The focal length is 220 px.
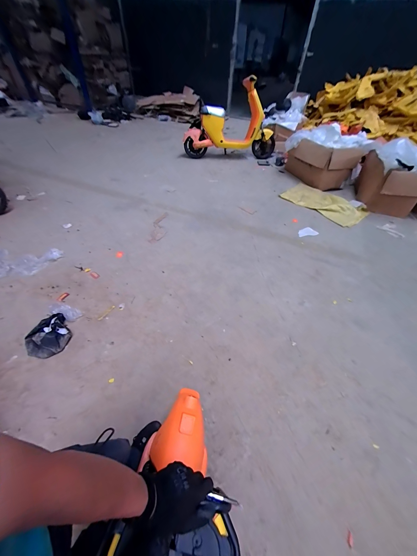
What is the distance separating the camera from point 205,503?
419mm

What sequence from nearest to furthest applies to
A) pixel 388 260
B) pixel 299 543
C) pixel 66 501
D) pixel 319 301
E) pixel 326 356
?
pixel 66 501 < pixel 299 543 < pixel 326 356 < pixel 319 301 < pixel 388 260

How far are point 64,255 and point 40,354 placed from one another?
964 millimetres

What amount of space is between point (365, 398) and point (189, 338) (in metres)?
1.113

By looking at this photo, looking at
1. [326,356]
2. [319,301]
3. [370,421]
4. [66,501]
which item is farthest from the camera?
[319,301]

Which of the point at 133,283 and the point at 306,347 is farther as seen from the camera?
the point at 133,283

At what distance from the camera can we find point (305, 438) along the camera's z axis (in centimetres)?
112.2

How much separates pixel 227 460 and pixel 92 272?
5.469ft

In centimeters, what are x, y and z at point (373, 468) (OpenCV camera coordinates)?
(80.8, 93.0, 105.9)

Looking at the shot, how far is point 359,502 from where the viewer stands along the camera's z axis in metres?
0.983

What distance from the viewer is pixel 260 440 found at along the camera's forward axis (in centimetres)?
112.1

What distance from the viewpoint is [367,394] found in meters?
1.287

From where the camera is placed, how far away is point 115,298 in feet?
5.597

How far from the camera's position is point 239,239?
83.61 inches

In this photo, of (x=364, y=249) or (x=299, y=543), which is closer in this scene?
(x=299, y=543)

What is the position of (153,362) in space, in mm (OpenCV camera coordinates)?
(-351, 539, 1385)

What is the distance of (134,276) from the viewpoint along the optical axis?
1.841 m

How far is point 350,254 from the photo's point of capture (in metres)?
2.090

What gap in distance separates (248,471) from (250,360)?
53.2cm

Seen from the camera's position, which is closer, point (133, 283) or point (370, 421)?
point (370, 421)

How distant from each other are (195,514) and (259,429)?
34.54 inches

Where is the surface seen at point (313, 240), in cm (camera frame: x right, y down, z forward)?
(106.3, -37.8, 218.7)

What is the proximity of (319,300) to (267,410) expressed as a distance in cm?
92.2
